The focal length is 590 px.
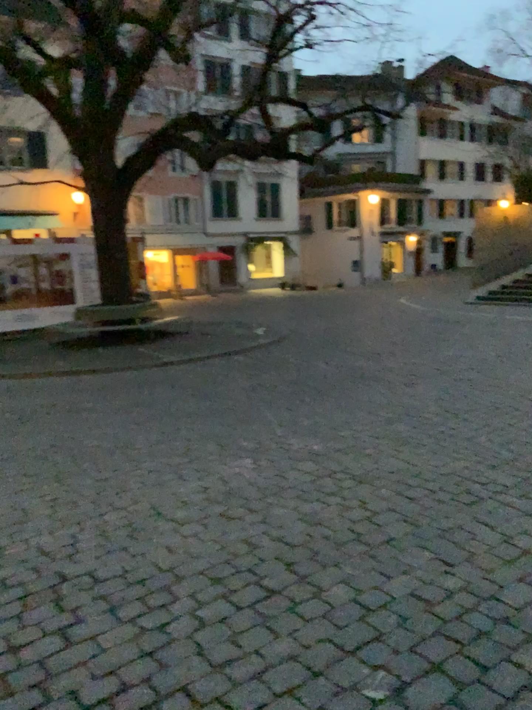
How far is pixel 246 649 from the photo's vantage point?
2143 mm

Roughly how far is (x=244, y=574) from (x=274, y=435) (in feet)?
7.53

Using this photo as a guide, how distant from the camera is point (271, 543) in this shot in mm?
2938

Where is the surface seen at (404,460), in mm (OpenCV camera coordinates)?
(963, 780, 4082)

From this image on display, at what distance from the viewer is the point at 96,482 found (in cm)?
399

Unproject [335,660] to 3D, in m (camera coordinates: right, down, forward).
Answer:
(0.25, 1.09, 2.06)

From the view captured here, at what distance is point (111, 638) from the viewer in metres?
2.26

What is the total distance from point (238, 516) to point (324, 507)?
0.49 m

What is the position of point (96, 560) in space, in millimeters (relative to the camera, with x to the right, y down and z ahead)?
(-817, 1036, 2881)

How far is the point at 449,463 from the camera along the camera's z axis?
13.0ft

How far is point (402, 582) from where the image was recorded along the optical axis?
2.52m

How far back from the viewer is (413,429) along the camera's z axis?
480cm

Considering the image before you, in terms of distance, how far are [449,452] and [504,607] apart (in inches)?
76.3

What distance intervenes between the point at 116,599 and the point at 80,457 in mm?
2222

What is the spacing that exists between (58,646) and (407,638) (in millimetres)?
1302

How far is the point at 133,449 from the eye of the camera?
4.74 m

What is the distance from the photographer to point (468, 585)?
97.4 inches
